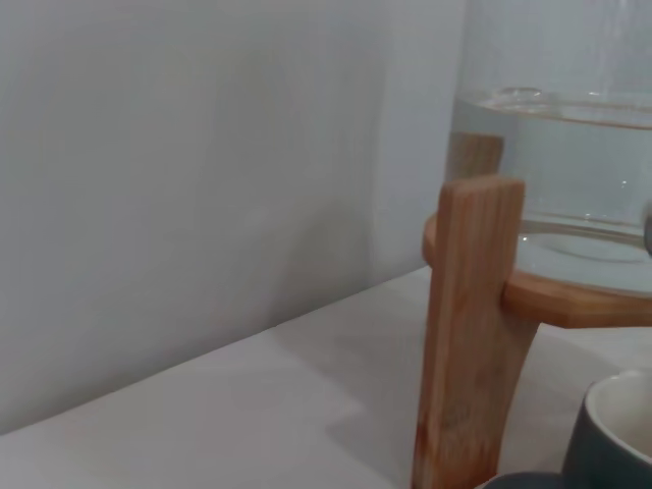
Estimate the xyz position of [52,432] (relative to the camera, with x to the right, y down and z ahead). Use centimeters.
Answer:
(-13.4, 9.4, 31.6)

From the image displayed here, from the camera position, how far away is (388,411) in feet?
1.133

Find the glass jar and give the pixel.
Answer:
(560, 153)

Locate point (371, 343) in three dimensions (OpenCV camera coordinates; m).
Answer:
(0.035, 0.064, 0.411)

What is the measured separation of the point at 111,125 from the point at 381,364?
21.0cm

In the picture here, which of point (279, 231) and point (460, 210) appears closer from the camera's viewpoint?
point (460, 210)

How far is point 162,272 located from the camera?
0.365 m

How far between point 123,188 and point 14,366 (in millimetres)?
106

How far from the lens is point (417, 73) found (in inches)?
18.67

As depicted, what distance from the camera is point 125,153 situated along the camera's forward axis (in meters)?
0.325

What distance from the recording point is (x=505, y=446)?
0.324 m

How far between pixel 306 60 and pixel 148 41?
110 mm

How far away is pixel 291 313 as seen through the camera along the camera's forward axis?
0.456 metres

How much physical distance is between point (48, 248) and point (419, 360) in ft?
0.744

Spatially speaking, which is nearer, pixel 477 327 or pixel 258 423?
pixel 477 327

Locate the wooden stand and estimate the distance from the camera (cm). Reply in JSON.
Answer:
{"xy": [470, 335], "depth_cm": 24.1}

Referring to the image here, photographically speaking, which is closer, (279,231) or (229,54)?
(229,54)

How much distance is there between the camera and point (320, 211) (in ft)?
1.459

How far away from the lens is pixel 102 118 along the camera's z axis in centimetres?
31.0
